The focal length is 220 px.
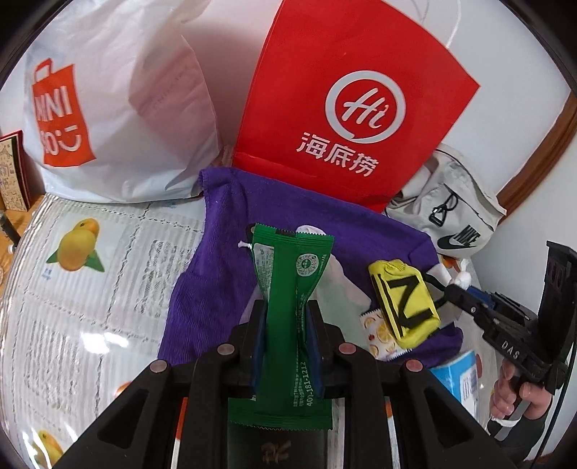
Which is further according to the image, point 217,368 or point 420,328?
point 420,328

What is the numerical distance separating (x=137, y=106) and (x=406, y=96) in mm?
234

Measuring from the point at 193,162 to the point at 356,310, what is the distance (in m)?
0.230

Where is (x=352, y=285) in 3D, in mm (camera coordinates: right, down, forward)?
(75, 39, 237)

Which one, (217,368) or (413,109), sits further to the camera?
(413,109)

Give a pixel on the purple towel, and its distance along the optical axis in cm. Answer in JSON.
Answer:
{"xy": [224, 274], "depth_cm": 17.4}

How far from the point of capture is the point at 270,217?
251 mm

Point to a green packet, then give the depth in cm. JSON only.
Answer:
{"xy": [291, 318], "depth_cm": 11.2}

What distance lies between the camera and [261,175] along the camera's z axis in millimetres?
252

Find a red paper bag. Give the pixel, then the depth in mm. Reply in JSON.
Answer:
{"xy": [346, 104], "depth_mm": 175}

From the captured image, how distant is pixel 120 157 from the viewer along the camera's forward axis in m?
0.131

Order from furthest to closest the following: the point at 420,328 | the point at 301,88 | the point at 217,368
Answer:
the point at 420,328, the point at 301,88, the point at 217,368

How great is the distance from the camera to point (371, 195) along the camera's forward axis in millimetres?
275

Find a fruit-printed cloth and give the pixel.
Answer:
[90,274]

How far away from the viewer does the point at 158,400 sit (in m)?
0.049

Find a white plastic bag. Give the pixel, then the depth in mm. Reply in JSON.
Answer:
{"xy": [119, 108], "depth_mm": 91}

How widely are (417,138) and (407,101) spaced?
5.0cm

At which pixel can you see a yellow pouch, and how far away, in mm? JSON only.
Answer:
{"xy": [404, 303], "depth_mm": 218}

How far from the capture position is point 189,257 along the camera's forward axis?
0.203 m

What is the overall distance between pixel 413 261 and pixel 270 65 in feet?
1.068

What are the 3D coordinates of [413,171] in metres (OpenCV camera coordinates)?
(0.167, -0.102, 0.239)

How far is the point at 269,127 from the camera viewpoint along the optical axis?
8.02 inches

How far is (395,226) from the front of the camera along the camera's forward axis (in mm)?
300
